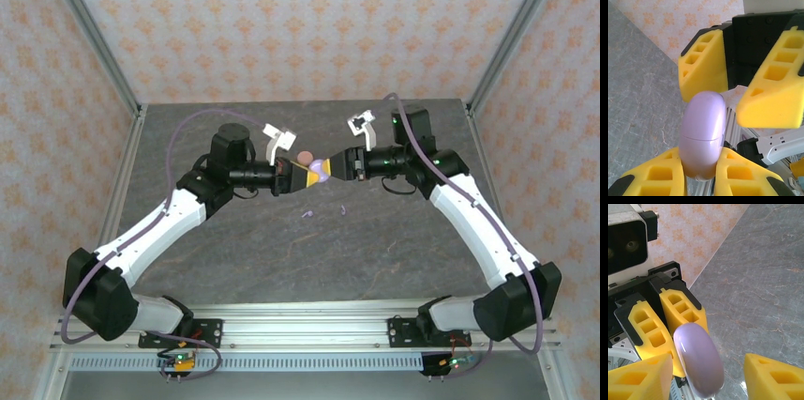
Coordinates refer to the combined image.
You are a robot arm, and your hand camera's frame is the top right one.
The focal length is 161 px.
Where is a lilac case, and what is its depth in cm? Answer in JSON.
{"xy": [703, 127], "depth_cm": 7.1}
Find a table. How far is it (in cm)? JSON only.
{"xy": [618, 81], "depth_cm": 44.1}
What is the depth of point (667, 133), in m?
0.45
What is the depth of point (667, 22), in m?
0.66
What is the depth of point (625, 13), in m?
0.69
